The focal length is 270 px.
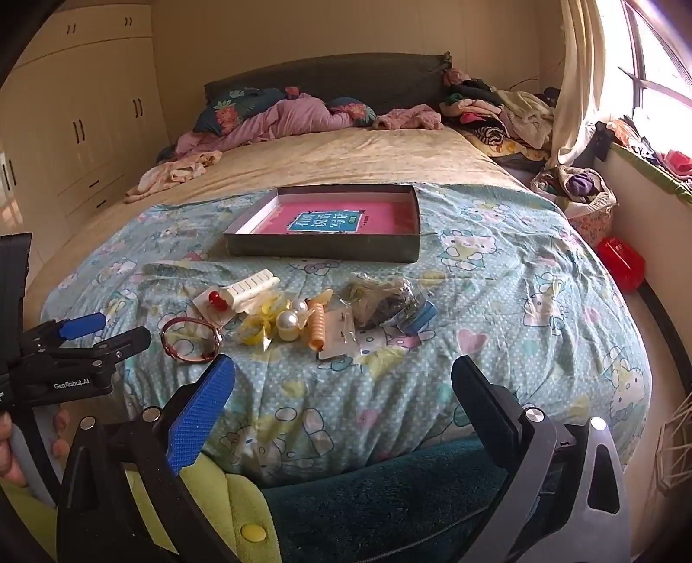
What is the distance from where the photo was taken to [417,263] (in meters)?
0.35

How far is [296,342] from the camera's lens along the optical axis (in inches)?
10.85

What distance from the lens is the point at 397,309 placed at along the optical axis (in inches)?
10.42

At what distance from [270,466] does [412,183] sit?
24.15 inches

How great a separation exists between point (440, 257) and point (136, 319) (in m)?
0.46

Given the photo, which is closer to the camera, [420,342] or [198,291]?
[420,342]

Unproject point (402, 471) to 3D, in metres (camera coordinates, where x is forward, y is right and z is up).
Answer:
(0.161, 0.045, -0.142)

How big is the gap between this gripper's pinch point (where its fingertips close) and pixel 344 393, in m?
0.12

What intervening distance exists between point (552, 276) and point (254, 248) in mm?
452

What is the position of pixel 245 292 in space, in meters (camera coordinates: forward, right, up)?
(0.287, -0.111, -0.010)

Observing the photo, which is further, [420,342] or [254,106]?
[254,106]

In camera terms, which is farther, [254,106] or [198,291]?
[254,106]

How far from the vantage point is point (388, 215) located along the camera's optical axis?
46.9cm

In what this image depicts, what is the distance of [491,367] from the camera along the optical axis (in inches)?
8.61

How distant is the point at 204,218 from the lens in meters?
0.55

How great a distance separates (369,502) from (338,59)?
2390 mm

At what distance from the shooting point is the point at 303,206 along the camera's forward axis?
1.762 ft

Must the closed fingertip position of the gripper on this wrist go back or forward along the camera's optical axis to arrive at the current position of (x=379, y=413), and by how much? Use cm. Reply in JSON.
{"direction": "forward", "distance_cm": 8.8}

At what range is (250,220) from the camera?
0.46 m

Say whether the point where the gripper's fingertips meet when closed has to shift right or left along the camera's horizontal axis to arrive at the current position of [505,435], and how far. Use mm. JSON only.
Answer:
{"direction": "right", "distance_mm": 50}

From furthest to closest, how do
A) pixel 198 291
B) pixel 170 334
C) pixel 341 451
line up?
pixel 198 291
pixel 170 334
pixel 341 451

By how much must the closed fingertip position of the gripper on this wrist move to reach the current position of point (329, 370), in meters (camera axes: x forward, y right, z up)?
(0.116, -0.015, -0.046)

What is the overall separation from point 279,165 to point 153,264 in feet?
2.03

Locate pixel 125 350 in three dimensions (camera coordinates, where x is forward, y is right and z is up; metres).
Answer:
(0.134, -0.151, -0.046)

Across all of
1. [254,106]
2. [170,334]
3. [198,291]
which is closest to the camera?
[170,334]

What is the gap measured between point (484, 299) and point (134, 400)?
465 millimetres

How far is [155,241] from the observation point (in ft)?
1.64
